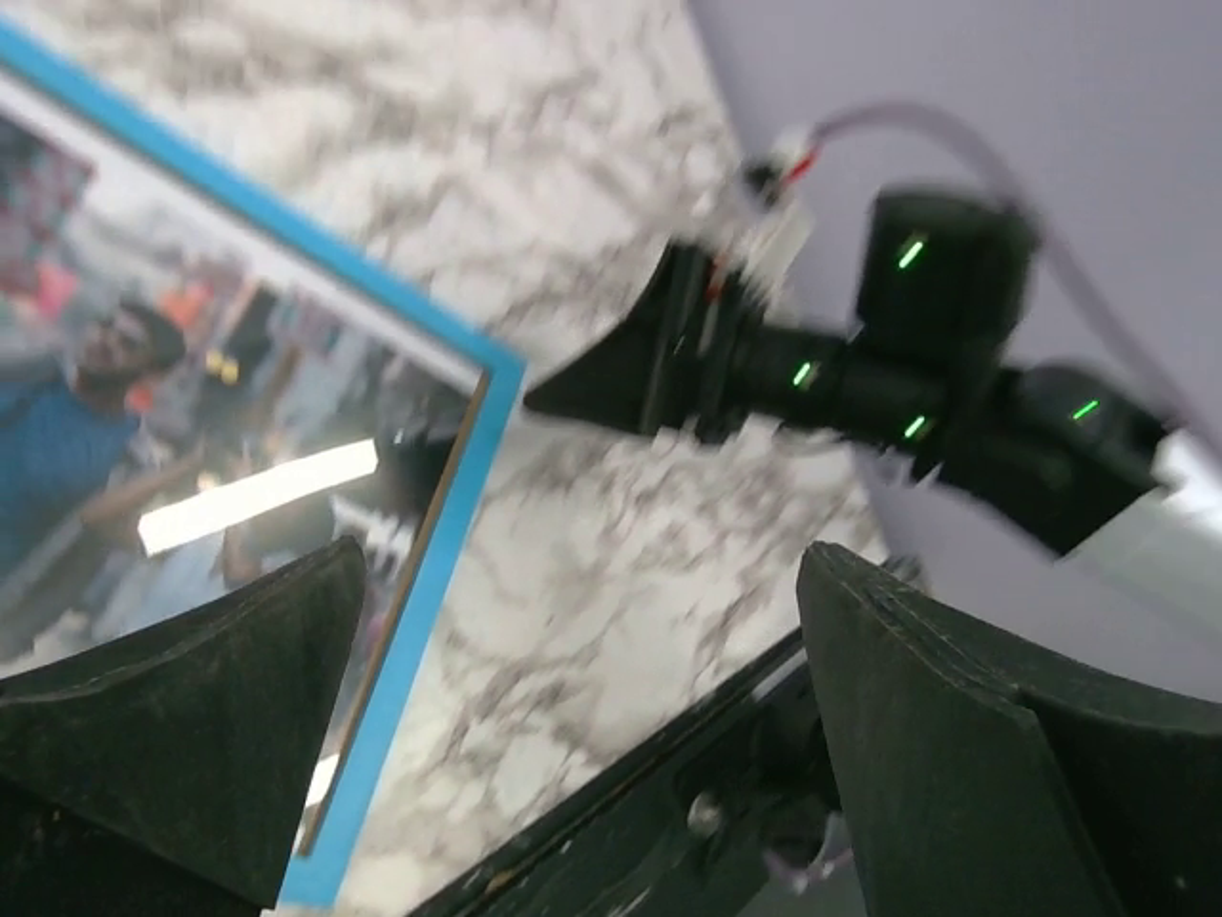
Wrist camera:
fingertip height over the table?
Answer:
Roughly 307 mm.
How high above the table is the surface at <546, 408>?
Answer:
Roughly 113 mm.
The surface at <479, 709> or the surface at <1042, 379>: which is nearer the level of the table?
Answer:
The surface at <479, 709>.
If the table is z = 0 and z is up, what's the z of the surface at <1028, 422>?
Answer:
Roughly 302 mm.
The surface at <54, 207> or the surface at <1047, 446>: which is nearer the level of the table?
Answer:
The surface at <54, 207>.
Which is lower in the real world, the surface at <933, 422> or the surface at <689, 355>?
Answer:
The surface at <689, 355>.
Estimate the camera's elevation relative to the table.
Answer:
Roughly 427 mm.
